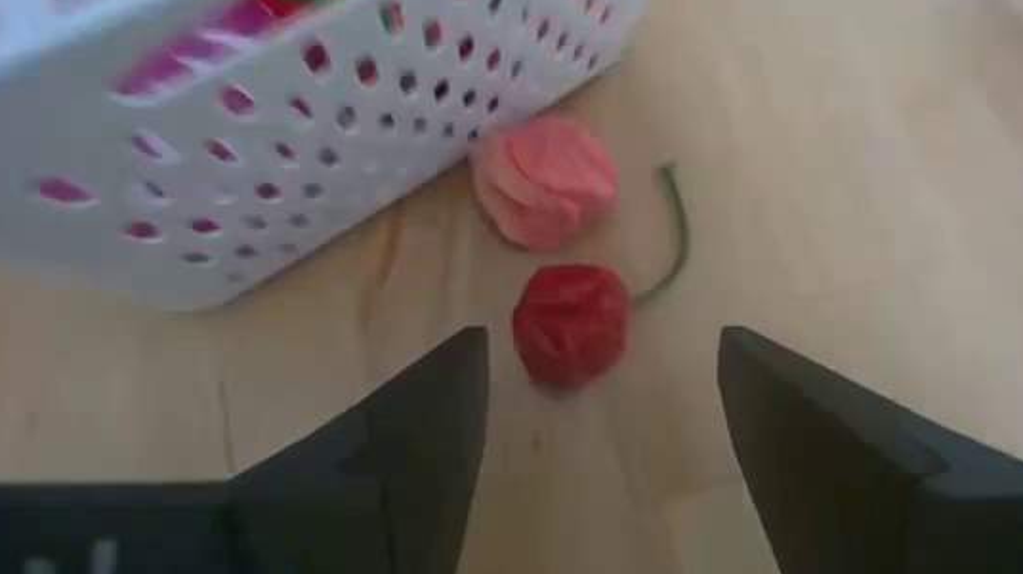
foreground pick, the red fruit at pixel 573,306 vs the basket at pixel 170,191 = the basket
